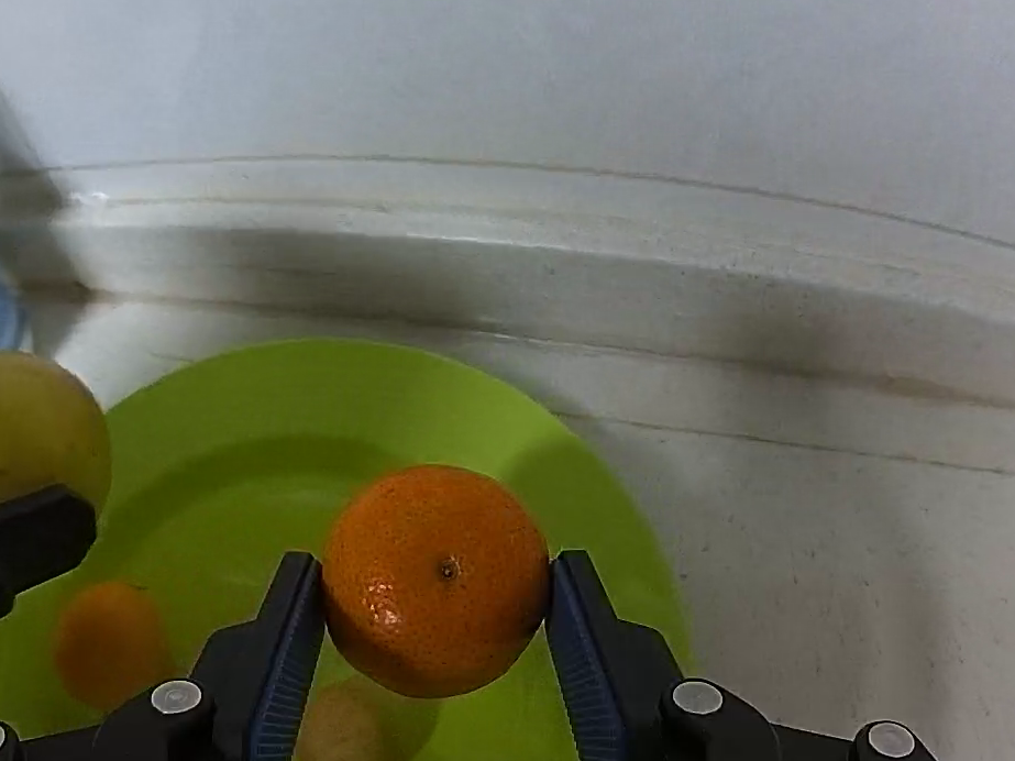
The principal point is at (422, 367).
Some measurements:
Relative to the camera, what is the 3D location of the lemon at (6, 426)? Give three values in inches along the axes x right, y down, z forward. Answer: (-3.4, 0.3, 4.6)
